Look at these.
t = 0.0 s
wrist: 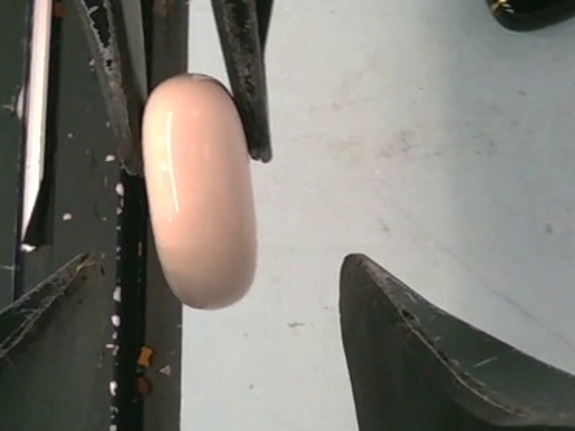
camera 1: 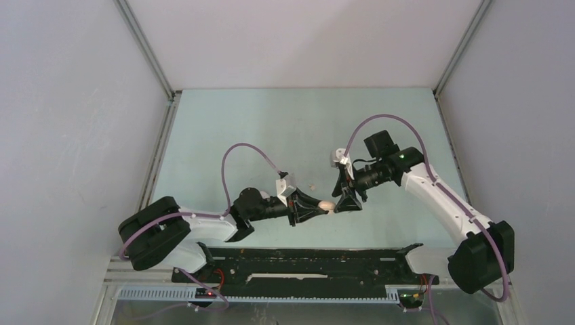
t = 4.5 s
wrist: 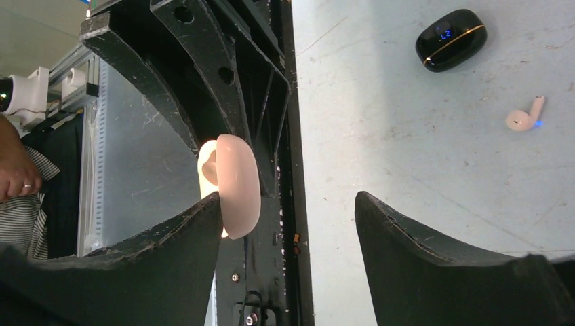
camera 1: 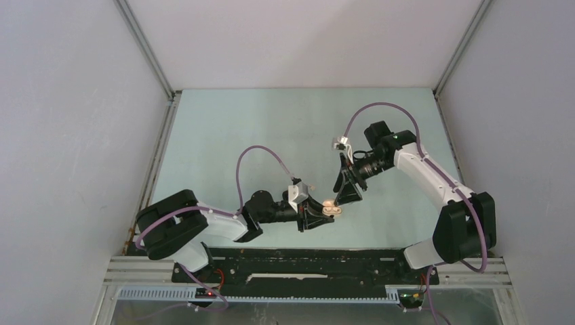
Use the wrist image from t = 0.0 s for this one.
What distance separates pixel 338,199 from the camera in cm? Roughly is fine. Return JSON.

{"result_cm": 32}

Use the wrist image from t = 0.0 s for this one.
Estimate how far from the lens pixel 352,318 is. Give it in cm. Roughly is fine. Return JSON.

{"result_cm": 13}

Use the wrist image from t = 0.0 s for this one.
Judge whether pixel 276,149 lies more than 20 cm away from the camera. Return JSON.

{"result": true}

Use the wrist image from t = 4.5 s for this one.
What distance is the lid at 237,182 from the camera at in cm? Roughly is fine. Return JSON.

{"result_cm": 14}

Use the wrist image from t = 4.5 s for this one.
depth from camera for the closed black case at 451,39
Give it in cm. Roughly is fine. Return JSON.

{"result_cm": 25}

